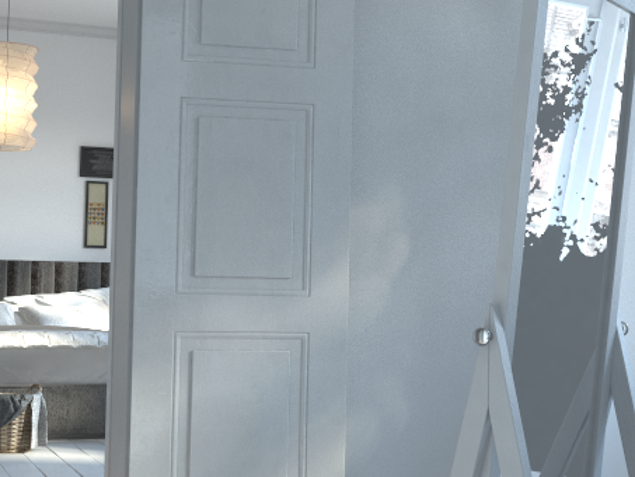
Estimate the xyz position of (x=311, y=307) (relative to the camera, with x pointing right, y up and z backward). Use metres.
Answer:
(-0.02, -0.22, -3.90)

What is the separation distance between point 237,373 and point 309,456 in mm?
344

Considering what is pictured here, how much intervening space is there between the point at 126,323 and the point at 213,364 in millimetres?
302

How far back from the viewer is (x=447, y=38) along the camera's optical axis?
4.27m

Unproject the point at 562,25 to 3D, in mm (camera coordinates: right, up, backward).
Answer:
(399, 345, -2006)

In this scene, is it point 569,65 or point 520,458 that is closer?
point 520,458

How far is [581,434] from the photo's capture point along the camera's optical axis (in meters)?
2.24

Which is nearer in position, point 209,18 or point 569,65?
point 569,65

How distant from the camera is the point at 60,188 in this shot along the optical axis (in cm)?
935

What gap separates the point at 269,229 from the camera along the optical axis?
3.88 m

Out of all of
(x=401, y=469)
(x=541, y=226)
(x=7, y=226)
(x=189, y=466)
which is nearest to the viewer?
(x=541, y=226)

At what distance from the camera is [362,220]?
4.13 metres

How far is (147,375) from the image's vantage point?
3.79 metres

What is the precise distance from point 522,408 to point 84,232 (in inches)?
302

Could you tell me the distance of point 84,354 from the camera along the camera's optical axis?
23.6ft

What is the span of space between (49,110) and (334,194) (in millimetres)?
5839

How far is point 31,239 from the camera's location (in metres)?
9.25

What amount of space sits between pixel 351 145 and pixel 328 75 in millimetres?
233

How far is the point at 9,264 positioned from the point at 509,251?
7.57 meters

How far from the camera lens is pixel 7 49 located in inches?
250

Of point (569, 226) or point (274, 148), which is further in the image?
point (274, 148)

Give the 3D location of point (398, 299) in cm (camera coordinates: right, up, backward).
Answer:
(27, -20, -417)

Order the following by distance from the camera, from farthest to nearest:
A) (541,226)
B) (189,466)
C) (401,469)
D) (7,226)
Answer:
(7,226)
(401,469)
(189,466)
(541,226)
